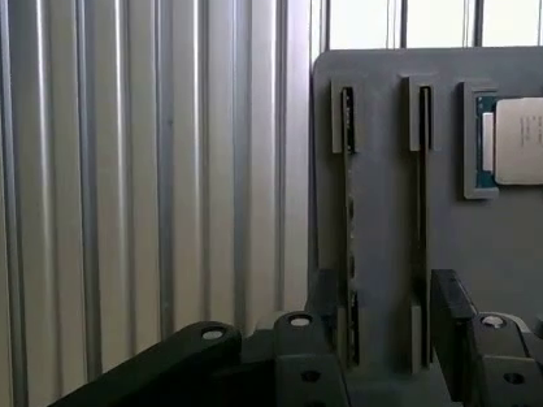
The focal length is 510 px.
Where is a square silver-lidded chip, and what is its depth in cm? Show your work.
Position in the image: (533, 125)
Edge pixels: (532, 98), (532, 183)
Apparent size = 183 - 98 = 85 px
Actual size ≈ 4.2 cm
Distance = focal length × actual size / apparent size = 510 × 4.2 / 85 = 25.2 cm
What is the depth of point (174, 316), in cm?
27.3
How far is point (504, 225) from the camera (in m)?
0.267
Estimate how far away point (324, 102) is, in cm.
26.2
